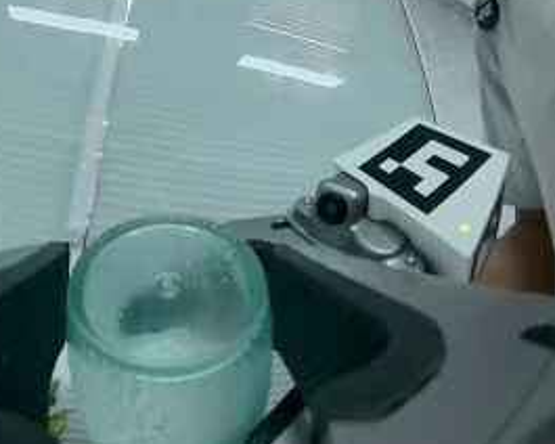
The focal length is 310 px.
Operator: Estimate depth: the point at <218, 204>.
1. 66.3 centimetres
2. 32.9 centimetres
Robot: 1
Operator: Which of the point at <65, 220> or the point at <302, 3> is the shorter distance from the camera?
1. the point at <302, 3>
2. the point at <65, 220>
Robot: 2
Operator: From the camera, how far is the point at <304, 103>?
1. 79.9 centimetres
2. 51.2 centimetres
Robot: 1
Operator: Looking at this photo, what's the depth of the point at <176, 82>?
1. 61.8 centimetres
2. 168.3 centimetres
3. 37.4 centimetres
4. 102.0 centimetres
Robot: 1
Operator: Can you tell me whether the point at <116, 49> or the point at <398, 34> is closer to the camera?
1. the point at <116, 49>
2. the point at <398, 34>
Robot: 1
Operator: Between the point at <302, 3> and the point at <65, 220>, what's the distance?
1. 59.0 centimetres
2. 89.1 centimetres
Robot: 2
